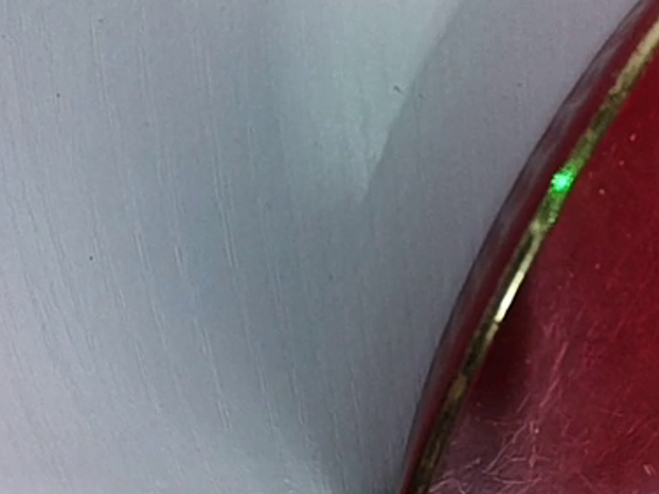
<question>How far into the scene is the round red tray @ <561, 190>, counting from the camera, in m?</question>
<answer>approximately 0.073 m</answer>
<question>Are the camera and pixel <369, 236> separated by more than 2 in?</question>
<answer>yes</answer>
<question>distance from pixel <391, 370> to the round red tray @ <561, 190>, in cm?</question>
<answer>approximately 3.5 cm</answer>
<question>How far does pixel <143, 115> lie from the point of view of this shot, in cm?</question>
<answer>approximately 7.2 cm</answer>
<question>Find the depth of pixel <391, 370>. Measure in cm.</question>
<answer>approximately 8.6 cm</answer>
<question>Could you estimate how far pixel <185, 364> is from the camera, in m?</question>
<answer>approximately 0.085 m</answer>
